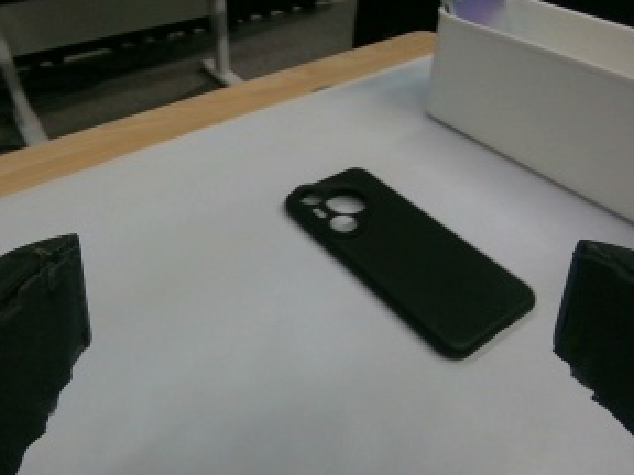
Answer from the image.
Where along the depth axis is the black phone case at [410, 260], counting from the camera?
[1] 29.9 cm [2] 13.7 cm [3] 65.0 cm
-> [1]
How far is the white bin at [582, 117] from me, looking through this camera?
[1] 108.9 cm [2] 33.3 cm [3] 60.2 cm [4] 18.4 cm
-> [2]
